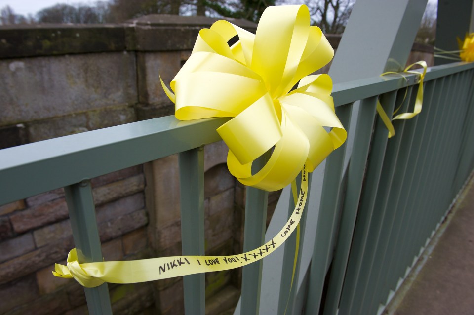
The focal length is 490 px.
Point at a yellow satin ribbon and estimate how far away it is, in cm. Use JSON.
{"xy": [250, 126], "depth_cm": 50.3}
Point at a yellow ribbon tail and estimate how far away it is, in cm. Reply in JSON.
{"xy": [177, 263], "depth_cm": 51.7}
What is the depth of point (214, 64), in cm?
52.8
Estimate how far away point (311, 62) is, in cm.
59.1
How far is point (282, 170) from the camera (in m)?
0.524
